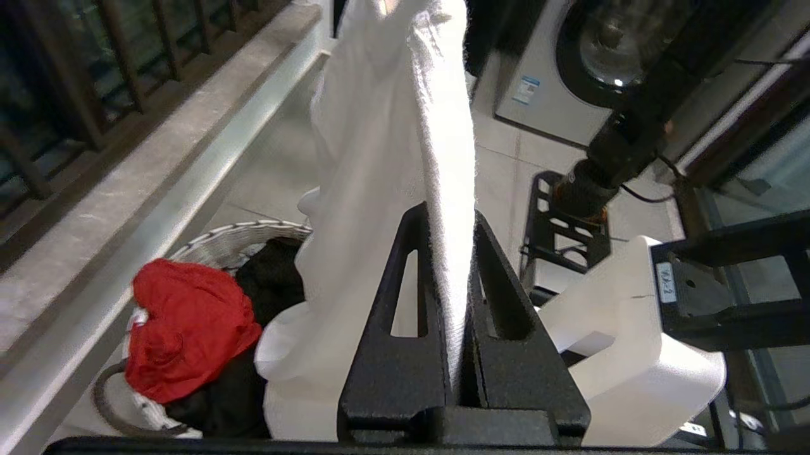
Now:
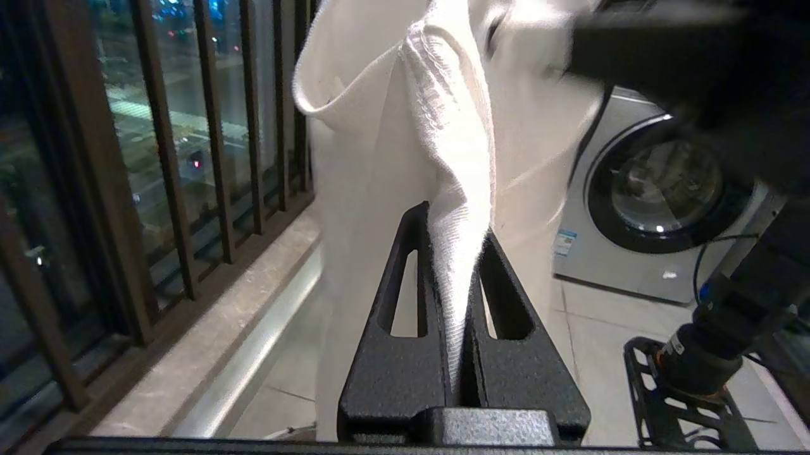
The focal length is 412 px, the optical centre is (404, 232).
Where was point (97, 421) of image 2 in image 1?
[63, 212]
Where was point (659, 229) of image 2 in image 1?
[618, 82]
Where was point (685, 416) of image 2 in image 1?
[562, 232]
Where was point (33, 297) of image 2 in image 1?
out of view
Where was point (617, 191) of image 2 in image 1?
[587, 39]
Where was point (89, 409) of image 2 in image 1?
[53, 200]
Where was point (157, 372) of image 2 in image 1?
[115, 176]
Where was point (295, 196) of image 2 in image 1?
[246, 15]
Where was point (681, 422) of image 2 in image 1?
[557, 236]
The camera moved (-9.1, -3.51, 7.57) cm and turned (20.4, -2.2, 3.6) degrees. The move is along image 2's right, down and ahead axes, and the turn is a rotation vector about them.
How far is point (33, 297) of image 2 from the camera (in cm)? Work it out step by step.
Same point in image 1: out of view, so can't triangulate
Depth: about 52.2 cm
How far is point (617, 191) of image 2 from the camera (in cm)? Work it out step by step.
Same point in image 1: (587, 39)
Lens distortion: small
Without the rotation = (587, 39) rotated by (-20.4, 2.2, -3.6) degrees = (580, 186)
Shift in x = 580 - 617 = -37 px
Pixels from centre = 580 - 404 = 176 px
Depth = (focal length * move right - pixels from centre * move ahead) / shift = (412 * (-9.1) - 176 * 7.57) / (-37) = (-3749.2 - 1332.32) / (-37) = -5081.52 / (-37) = 137.3 cm
